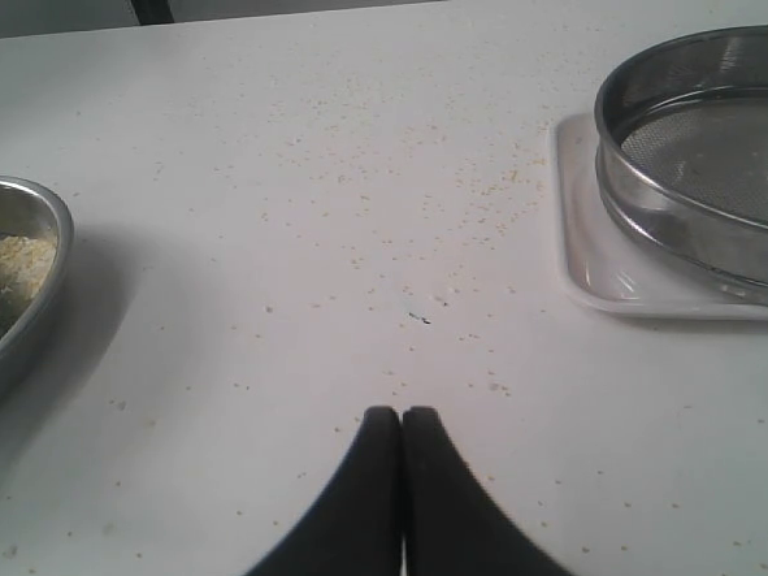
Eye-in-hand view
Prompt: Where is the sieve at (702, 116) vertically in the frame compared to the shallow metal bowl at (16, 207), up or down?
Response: up

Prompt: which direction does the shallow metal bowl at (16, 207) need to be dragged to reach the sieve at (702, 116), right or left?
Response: right

